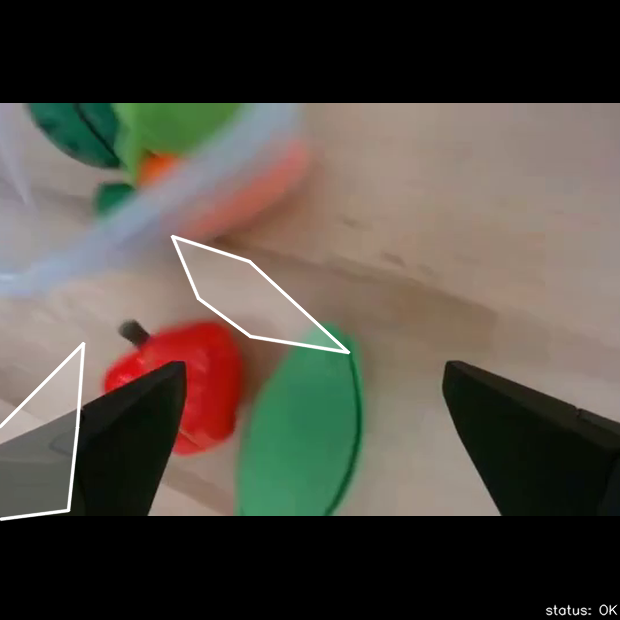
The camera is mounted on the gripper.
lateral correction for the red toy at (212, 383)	left
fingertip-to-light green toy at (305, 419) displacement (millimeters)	3 to the left; 29 down; 17 forward
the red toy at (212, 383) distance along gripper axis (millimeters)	31
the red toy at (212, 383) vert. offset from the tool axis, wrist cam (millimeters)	22 down
